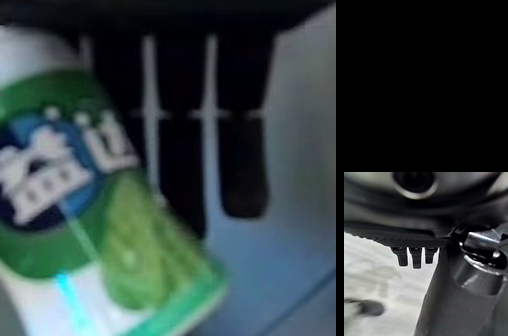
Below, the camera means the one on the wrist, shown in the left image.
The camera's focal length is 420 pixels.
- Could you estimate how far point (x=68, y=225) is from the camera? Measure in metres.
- 0.081m
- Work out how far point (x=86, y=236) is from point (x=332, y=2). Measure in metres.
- 0.063m
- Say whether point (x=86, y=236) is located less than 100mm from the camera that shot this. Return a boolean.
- True
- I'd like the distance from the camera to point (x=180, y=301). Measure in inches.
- 3.4in
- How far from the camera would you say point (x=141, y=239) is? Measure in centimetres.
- 8.4cm
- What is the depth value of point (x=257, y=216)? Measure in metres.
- 0.126m
